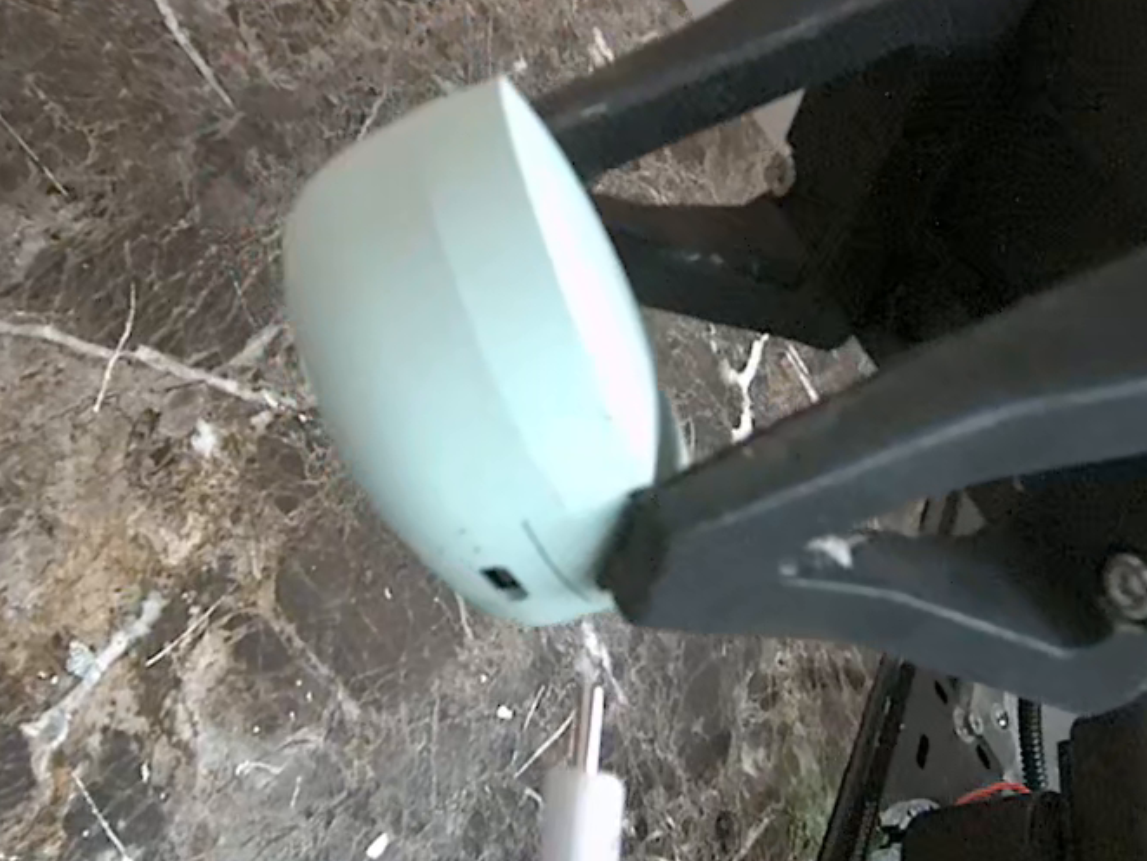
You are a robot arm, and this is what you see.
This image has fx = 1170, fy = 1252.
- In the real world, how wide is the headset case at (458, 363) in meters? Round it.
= 0.03
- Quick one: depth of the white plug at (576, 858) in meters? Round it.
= 0.10
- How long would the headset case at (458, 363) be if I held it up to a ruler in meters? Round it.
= 0.05
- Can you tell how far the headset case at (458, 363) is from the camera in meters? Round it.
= 0.10
